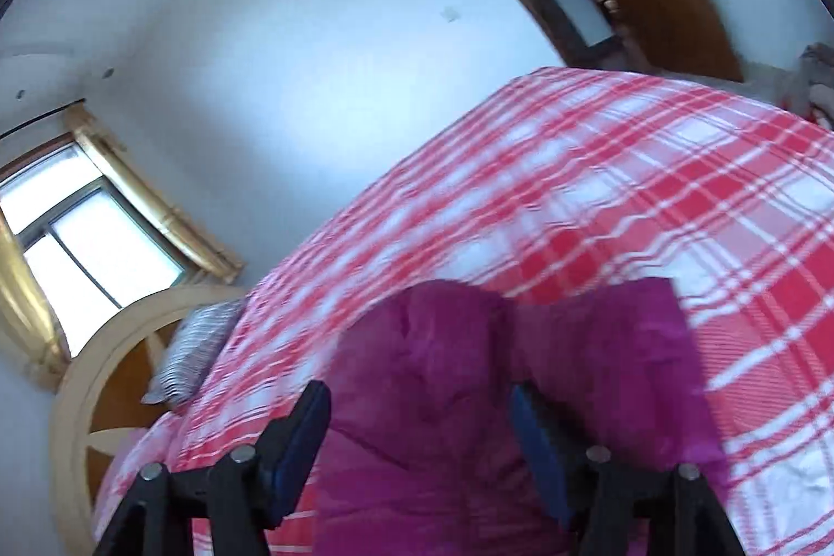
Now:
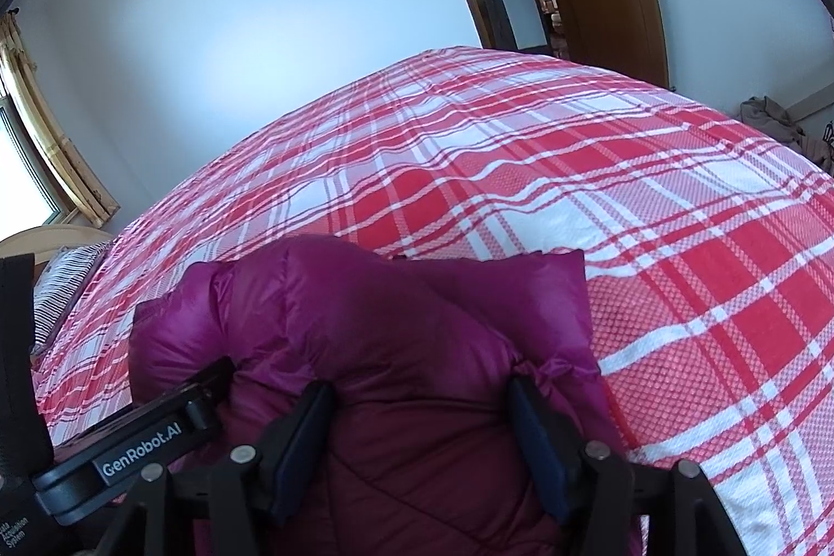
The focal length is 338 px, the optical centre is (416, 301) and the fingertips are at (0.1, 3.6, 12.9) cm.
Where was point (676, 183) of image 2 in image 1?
[763, 217]
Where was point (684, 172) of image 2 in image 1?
[768, 203]
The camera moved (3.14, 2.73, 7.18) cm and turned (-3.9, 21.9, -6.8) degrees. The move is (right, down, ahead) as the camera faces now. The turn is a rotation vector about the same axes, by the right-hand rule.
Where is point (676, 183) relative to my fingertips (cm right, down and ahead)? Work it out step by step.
Match in image 1: (763, 217)
Lens distortion: too large to triangulate
Depth ≈ 15.8 cm
Right of the camera ≈ 16.6 cm
Down from the camera ≈ -7.5 cm
Offset = (right, down, depth) - fingertips = (16.6, -7.5, 15.8) - (0.1, 3.6, 12.9) = (16.5, -11.1, 2.9) cm
Between the fingers? no
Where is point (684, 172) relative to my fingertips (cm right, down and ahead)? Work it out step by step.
Match in image 1: (768, 203)
Lens distortion: too large to triangulate
Depth ≈ 16.1 cm
Right of the camera ≈ 18.0 cm
Down from the camera ≈ -8.6 cm
Offset = (right, down, depth) - fingertips = (18.0, -8.6, 16.1) - (0.1, 3.6, 12.9) = (17.9, -12.2, 3.2) cm
Between the fingers? no
